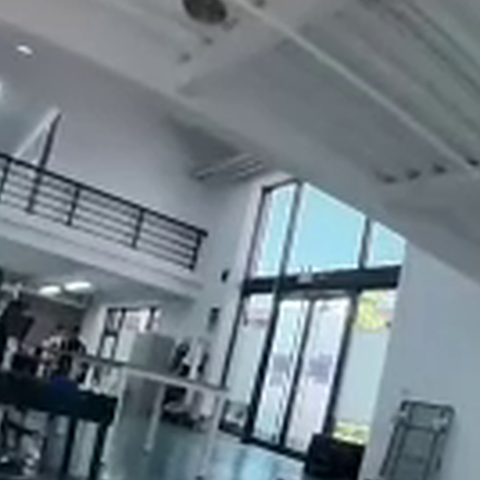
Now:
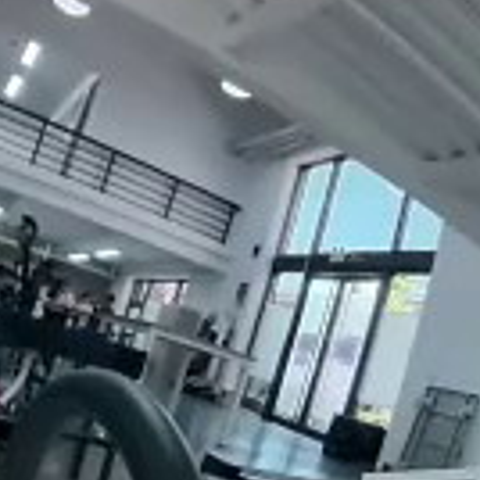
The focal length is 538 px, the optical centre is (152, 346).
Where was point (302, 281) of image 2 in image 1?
[272, 302]
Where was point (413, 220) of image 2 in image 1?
[377, 237]
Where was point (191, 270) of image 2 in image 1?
[162, 297]
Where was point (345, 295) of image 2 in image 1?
[315, 314]
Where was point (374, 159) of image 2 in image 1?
[331, 185]
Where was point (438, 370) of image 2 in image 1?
[411, 384]
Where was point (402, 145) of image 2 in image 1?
[360, 168]
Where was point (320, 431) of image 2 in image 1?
[299, 451]
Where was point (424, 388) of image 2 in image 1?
[399, 403]
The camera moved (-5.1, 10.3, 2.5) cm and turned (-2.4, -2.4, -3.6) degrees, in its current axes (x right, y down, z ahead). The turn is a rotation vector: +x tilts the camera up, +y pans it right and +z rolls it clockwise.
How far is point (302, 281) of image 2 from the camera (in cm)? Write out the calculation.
Match in image 1: (272, 302)
Lens distortion: small
Without the rotation = (272, 302) rotated by (2.4, 2.4, 3.6) degrees = (300, 287)
Parallax in y = 287 − 281 = 6 px, too small to triangulate
Depth ≈ 472.4 cm
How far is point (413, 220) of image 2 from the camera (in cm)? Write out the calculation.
Match in image 1: (377, 237)
Lens distortion: too large to triangulate
Depth ≈ 452.2 cm
